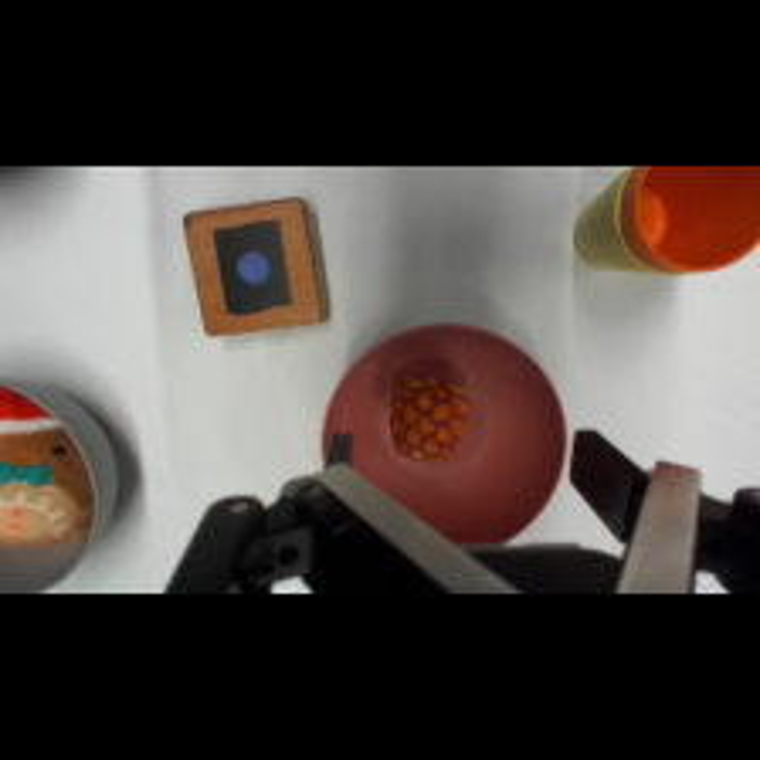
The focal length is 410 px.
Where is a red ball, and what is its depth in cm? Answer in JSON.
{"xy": [432, 415], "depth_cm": 33.6}
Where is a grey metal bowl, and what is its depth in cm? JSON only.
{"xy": [103, 459], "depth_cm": 31.7}
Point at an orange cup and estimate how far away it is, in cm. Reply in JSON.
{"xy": [680, 218], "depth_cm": 28.9}
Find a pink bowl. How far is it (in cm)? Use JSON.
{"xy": [510, 483], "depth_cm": 33.1}
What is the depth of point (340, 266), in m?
0.33
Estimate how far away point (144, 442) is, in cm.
35.9
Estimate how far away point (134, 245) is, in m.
0.33
